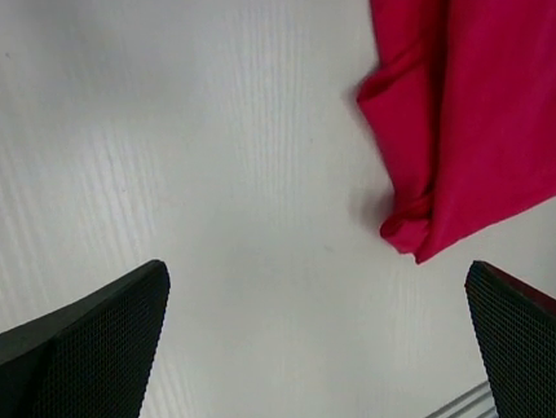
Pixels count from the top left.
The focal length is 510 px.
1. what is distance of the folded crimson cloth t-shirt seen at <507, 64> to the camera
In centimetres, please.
29.2
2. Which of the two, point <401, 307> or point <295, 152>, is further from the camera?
point <401, 307>
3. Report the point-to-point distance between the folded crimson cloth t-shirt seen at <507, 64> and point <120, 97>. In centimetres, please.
21.8
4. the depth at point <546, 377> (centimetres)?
9.2
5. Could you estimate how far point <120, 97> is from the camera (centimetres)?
23.7
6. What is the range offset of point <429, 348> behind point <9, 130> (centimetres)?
20.9
